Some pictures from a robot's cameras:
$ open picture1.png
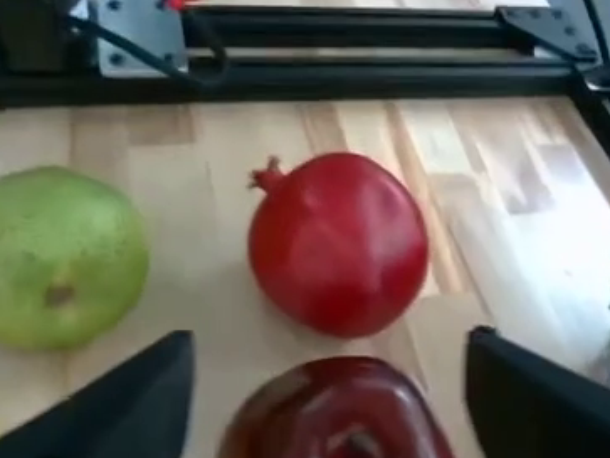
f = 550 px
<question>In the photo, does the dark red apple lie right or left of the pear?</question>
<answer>right</answer>
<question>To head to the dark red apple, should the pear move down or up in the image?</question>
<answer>down</answer>
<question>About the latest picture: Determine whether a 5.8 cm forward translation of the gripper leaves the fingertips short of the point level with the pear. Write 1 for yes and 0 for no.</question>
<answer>1</answer>
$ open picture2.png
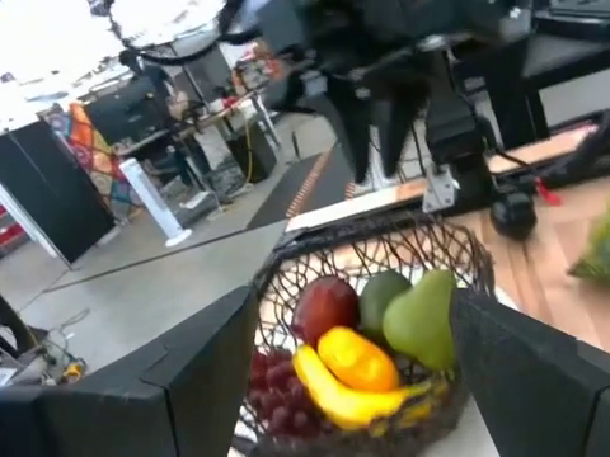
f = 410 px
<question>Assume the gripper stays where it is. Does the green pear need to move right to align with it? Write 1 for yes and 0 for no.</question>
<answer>0</answer>
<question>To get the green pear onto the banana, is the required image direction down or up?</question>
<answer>down</answer>
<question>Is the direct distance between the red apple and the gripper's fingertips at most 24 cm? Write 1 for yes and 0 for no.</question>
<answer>0</answer>
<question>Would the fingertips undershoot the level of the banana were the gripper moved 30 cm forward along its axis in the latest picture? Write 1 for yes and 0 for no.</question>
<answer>0</answer>
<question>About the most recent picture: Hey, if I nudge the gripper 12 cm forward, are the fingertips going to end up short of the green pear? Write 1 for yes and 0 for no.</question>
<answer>1</answer>
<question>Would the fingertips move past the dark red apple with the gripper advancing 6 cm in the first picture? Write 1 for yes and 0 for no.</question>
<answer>1</answer>
